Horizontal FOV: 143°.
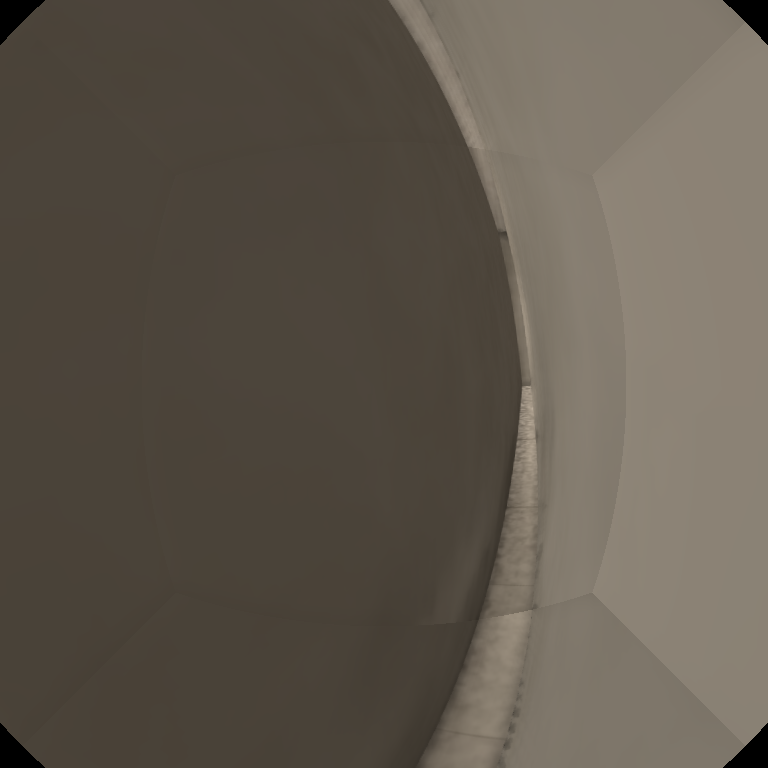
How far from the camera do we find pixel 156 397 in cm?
10.7

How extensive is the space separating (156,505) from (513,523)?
59.94 inches

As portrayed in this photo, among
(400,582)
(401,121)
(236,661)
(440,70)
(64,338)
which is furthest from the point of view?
(440,70)

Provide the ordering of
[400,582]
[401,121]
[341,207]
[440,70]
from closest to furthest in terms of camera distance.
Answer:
[341,207], [400,582], [401,121], [440,70]

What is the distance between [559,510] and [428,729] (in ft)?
1.947

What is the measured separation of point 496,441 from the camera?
108.7cm

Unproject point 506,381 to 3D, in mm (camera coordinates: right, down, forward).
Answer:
(728, -15, 1738)

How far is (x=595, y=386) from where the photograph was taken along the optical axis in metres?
0.128

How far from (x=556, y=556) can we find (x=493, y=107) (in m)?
0.563

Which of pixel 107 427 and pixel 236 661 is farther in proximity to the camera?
pixel 236 661

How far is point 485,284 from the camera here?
1.262m

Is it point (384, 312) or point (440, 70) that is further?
point (440, 70)

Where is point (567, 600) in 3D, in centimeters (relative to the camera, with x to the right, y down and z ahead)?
(13.6, 16.1, 16.1)

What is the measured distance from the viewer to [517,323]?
538.2 centimetres

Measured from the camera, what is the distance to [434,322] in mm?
473

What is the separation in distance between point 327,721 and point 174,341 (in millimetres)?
317

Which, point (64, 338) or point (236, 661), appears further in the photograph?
point (236, 661)

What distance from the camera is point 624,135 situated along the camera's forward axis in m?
0.037

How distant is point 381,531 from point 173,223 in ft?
0.938

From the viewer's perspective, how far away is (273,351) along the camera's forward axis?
174 millimetres

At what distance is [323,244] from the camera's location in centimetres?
22.5

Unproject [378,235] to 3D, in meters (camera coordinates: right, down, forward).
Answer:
(-0.006, -0.166, 0.318)

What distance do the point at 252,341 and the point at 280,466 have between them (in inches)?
2.91
